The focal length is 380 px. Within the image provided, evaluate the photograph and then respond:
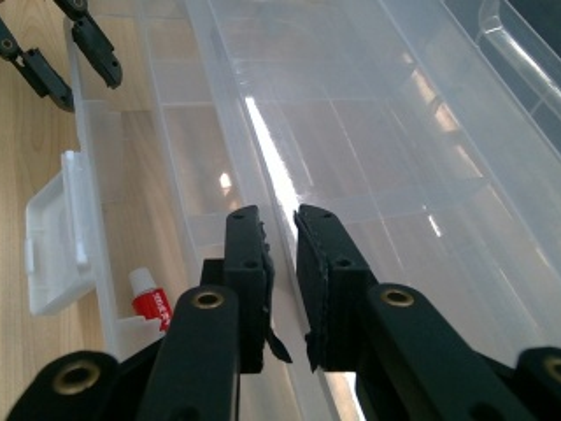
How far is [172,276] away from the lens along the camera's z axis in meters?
0.26

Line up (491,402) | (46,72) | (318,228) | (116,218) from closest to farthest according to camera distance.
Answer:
(491,402)
(318,228)
(46,72)
(116,218)

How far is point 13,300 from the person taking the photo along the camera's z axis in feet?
0.73

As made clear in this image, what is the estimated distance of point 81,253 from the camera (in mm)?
160

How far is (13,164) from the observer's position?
0.887 feet

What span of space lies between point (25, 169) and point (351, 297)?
287mm

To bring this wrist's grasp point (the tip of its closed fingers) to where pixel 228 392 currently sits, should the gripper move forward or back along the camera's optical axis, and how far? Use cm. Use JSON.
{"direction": "back", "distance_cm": 6.2}

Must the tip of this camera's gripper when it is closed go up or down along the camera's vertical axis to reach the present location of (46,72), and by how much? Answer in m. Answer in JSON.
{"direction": "up", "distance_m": 0.083}

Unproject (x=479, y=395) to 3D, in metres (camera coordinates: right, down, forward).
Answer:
(0.026, 0.024, 0.052)

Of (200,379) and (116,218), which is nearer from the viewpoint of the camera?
(200,379)

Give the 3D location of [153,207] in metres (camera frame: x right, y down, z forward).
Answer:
(-0.099, -0.002, 0.288)

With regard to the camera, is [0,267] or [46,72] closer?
[46,72]

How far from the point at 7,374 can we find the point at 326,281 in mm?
222

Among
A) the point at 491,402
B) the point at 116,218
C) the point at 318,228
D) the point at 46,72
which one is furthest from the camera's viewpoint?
the point at 116,218

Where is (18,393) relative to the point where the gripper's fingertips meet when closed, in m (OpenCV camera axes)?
(-0.146, 0.097, 0.088)

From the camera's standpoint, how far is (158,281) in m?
0.26

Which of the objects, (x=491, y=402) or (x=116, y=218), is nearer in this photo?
(x=491, y=402)

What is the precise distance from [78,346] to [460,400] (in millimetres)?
234

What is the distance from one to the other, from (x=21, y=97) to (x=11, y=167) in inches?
2.94

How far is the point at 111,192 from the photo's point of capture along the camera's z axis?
0.930 ft

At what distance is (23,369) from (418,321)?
0.768 feet

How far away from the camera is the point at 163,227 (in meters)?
0.28

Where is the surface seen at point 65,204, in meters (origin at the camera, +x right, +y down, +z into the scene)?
(-0.102, -0.003, 0.172)

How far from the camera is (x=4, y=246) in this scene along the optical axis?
238 mm

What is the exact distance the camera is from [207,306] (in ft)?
0.23

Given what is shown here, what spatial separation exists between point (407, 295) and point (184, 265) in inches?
8.47

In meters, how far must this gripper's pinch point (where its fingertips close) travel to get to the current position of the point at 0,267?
0.22
